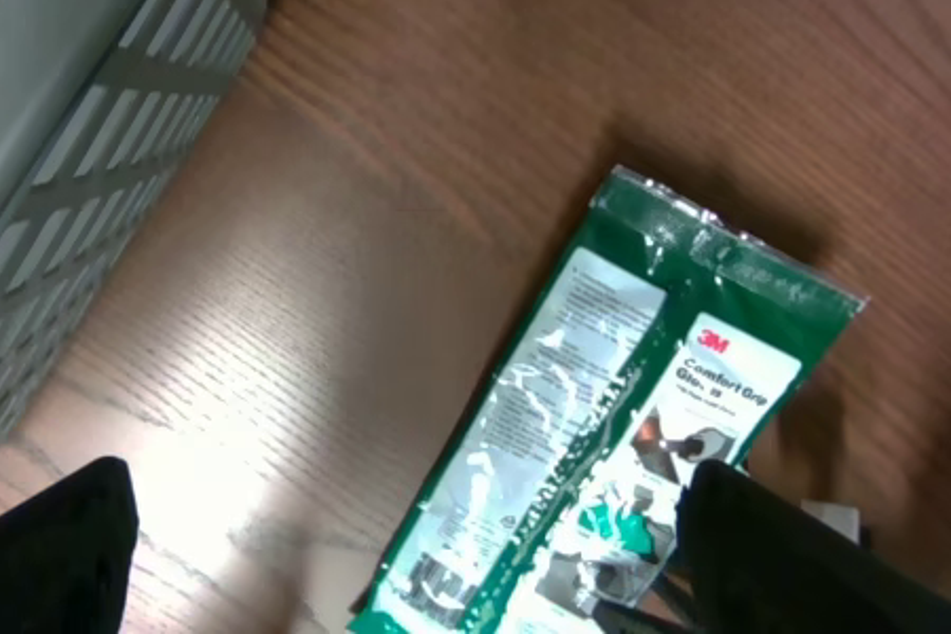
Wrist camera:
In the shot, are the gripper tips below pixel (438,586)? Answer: no
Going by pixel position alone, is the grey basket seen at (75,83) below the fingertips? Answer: no
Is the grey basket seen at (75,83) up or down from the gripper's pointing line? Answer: up
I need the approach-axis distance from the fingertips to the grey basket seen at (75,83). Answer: 1.9in
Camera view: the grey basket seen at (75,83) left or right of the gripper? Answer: left
